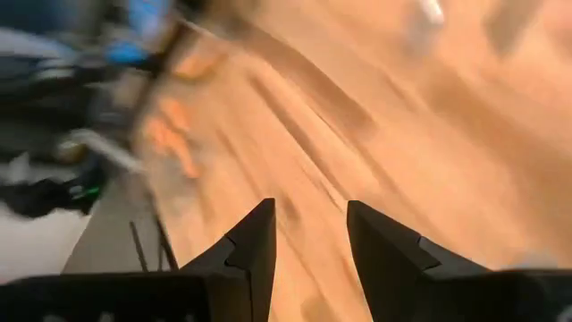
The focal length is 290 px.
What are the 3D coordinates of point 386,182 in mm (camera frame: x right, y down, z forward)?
(99, 22, 301)

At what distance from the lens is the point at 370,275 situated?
0.08 m

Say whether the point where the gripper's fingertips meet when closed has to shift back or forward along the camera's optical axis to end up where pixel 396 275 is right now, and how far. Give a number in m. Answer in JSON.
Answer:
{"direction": "back", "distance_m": 0.040}

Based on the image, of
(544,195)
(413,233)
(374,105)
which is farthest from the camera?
(374,105)

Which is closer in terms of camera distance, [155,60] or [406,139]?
[406,139]

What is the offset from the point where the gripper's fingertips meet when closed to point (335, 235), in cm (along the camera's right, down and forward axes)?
(3.9, 6.6, 21.8)

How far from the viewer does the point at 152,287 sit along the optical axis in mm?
34

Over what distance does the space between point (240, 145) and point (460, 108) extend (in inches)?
11.70

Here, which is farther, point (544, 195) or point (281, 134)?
point (281, 134)

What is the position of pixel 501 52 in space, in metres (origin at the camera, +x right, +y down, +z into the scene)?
(0.187, -0.097, 0.255)

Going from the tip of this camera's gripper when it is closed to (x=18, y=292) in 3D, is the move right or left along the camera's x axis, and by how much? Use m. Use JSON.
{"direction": "left", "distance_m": 0.042}

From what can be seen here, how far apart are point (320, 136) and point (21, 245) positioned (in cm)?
360.6

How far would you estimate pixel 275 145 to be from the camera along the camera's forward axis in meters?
0.40

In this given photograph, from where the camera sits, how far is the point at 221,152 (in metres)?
0.47

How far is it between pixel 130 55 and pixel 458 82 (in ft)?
1.95

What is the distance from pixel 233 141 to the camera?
0.46 m

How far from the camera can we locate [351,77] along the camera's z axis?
13.57 inches

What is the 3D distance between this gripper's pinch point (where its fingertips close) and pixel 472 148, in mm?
215

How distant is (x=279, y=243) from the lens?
0.37 meters

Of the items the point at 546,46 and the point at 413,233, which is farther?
the point at 546,46

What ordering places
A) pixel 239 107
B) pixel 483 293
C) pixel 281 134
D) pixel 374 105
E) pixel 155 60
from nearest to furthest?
pixel 483 293
pixel 374 105
pixel 281 134
pixel 239 107
pixel 155 60

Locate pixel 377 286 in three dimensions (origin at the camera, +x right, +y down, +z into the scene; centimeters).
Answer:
(2.4, 3.5, 7.9)

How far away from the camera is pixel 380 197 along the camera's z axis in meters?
0.30

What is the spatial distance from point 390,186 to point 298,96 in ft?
0.57

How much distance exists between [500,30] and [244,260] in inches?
12.24

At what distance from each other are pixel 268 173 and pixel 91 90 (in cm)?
46.2

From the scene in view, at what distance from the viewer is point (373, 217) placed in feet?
0.29
